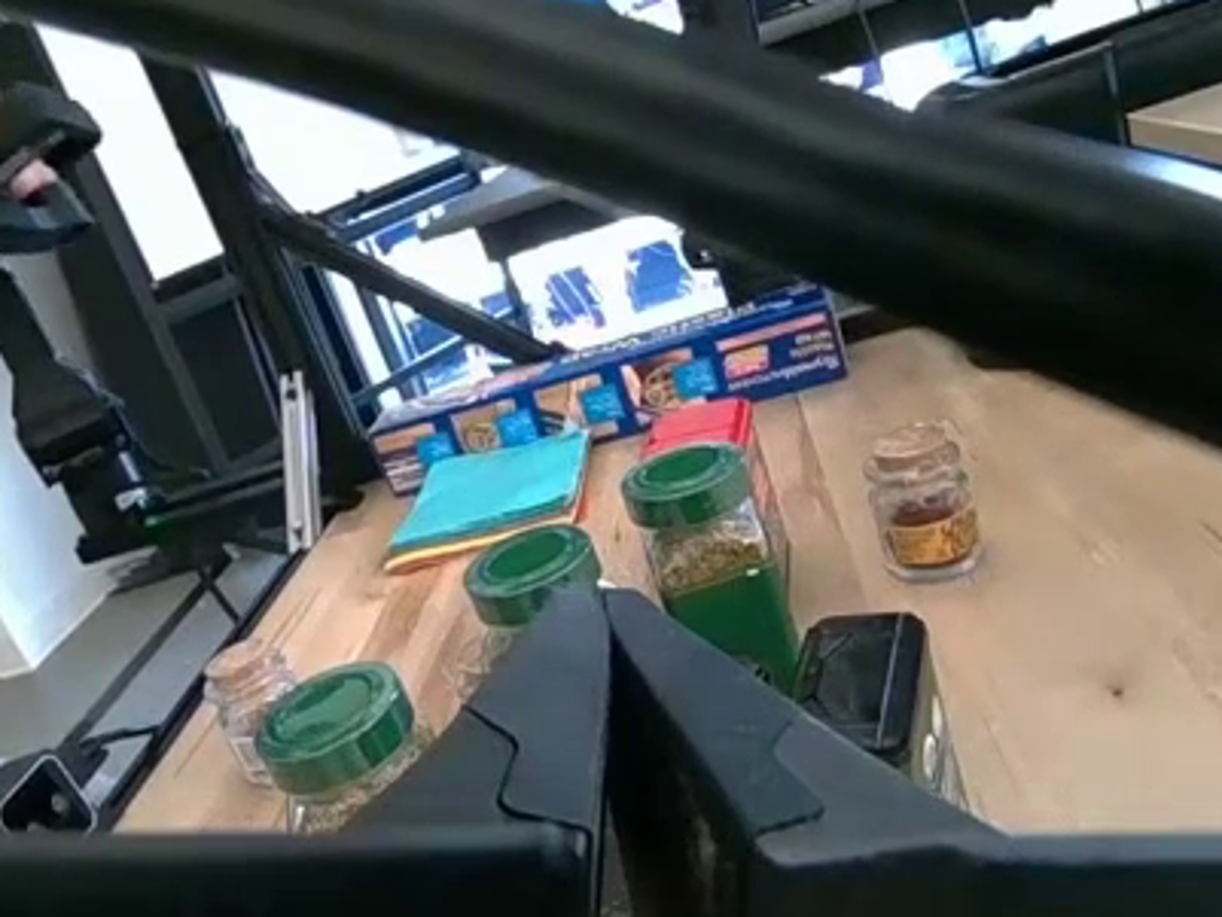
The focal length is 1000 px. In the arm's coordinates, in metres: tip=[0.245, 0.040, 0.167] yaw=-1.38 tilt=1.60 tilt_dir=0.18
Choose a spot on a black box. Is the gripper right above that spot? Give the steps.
Black box: at (857, 680)
Spot straight below the gripper: below the picture
Error right in the picture ≈ 0.048 m
Error up in the picture ≈ 0.126 m
Picture right, in the arm's axes = (cos(yaw), sin(yaw)) = (cos(-1.38), sin(-1.38)) = (0.190, -0.982)
Picture up, in the arm's axes = (-sin(yaw), cos(yaw)) = (0.982, 0.190)
Move = error right · picture right + error up · picture up = 0.048 · (0.190, -0.982) + 0.126 · (0.982, 0.190) = (0.133, -0.023) m
Goal = tip + move = (0.245, 0.040) + (0.133, -0.023) = (0.378, 0.017) m
Length of the move = √(0.133² + (-0.023)²) = 0.135 m
Lined up (within 0.02 m)? 0.135 ≥ 0.02, so no
